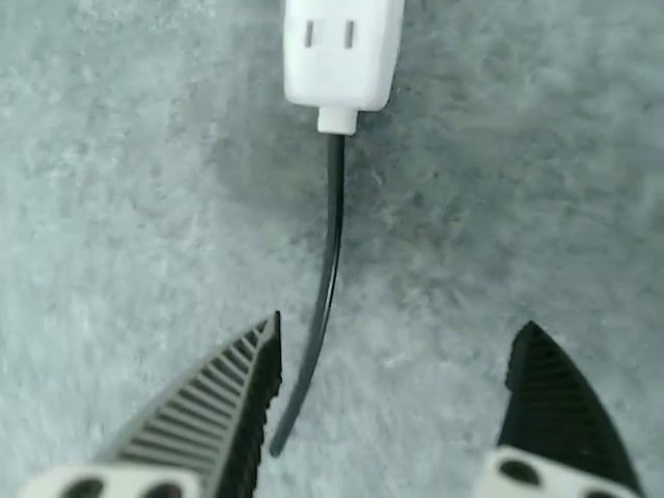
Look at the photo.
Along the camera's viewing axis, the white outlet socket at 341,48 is 13.2 cm out.
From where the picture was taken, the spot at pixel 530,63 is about 13.5 cm away.
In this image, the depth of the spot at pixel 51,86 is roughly 21.2 cm.
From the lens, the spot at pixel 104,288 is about 22.5 cm away.
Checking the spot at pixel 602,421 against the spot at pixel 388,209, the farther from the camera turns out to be the spot at pixel 388,209.
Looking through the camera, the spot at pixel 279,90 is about 16.6 cm away.
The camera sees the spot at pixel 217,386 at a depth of 9.6 cm.
